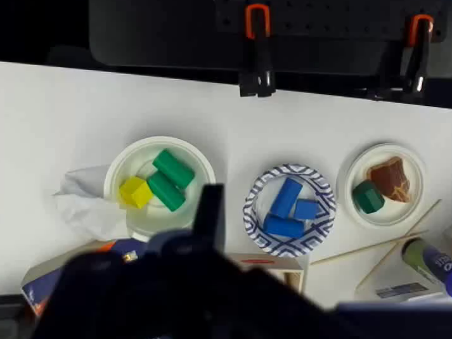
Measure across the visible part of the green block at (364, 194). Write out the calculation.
Physical size ≈ 5.1 cm
Opposite edges: (358, 185), (376, 210)
Apparent size = √((376 - 358)² + (210 - 185)²) = 31 px
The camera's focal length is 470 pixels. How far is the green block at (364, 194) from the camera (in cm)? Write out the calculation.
Depth = focal length × physical size / apparent size = 470 × 5.1 / 31 = 77.3 cm
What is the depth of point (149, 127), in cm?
70.1
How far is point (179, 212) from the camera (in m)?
0.706
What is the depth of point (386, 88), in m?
0.677
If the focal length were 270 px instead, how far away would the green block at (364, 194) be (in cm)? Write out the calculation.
Depth = focal length × physical size / apparent size = 270 × 5.1 / 31 = 44.4 cm
